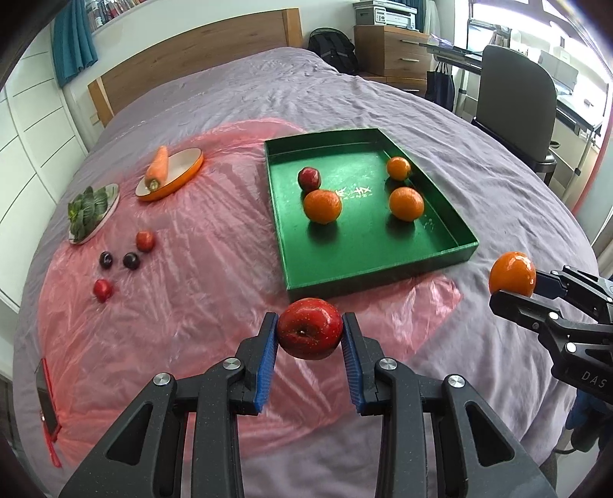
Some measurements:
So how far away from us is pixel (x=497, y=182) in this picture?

It's roughly 12.0 in from the lens.

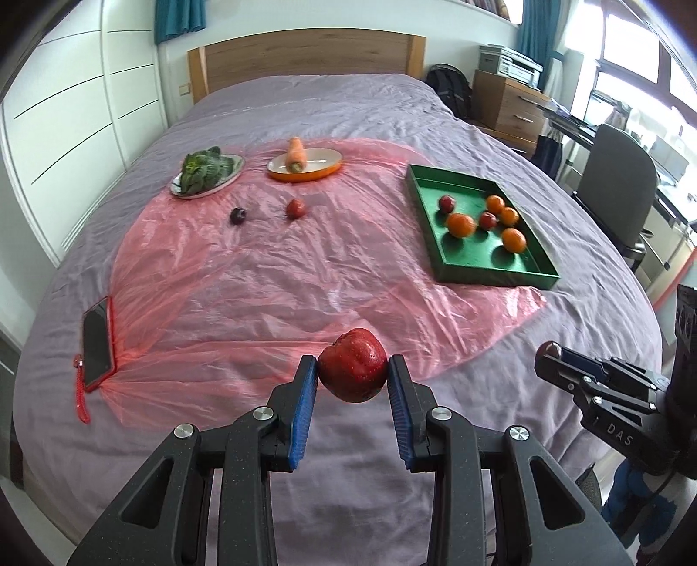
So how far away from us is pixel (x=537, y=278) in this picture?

It's roughly 13.1 in from the lens.

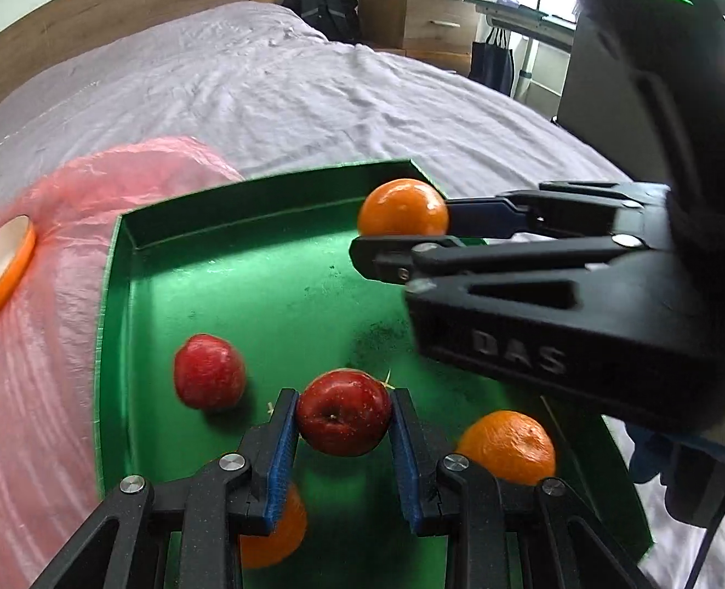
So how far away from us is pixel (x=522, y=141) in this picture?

It's roughly 13.7 in from the lens.

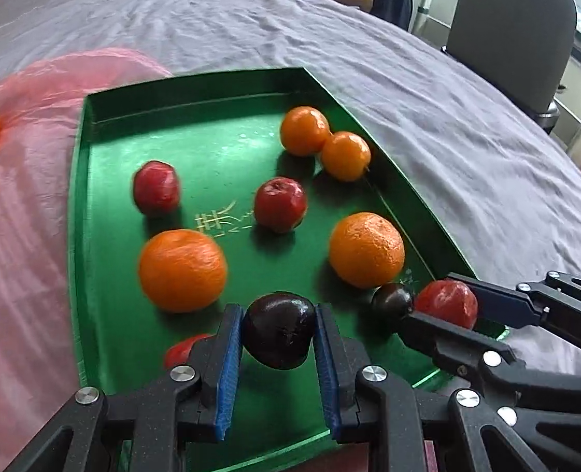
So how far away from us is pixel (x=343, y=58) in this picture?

It's roughly 14.8 in from the lens.

